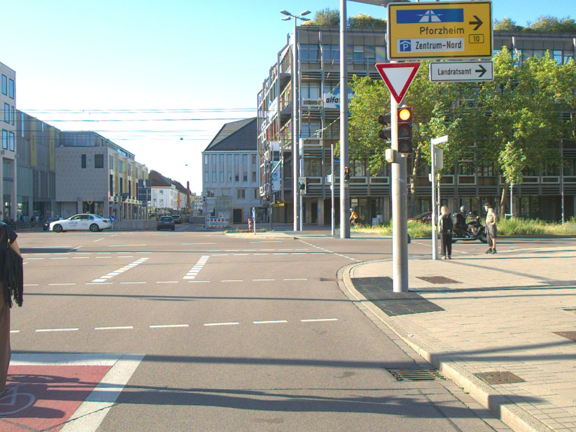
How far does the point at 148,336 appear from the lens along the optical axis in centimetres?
736

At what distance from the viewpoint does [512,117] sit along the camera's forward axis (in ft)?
182

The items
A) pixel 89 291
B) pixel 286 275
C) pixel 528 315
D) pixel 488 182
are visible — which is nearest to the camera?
pixel 528 315

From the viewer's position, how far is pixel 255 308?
9.33 metres

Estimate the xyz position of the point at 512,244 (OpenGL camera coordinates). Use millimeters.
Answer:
(9326, -1121, -25575)

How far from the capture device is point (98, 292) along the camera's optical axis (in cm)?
1093

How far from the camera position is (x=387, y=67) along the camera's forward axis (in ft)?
37.0

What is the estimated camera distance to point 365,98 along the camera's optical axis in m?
56.3

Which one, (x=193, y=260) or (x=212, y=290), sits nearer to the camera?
(x=212, y=290)

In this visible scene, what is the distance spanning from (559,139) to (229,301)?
68690mm

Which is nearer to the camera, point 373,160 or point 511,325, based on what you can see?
point 511,325

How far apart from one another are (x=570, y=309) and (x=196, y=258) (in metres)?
12.0

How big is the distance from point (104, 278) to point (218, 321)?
19.1 feet

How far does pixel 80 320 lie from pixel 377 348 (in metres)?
4.09

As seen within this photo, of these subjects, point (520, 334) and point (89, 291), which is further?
point (89, 291)

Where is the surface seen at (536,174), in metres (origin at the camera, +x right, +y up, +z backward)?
(28.13, 4.42, -69.61)

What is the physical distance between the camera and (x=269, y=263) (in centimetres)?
1739

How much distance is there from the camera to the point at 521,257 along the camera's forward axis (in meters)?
18.4

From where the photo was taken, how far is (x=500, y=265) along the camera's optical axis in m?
15.9

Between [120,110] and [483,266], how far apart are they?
2349cm

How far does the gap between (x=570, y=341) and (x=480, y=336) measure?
0.95m

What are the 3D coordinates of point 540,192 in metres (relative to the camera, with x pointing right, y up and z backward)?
(28.69, 2.59, -69.81)

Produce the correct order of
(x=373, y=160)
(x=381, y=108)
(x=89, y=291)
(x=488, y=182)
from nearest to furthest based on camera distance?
(x=89, y=291) → (x=381, y=108) → (x=373, y=160) → (x=488, y=182)
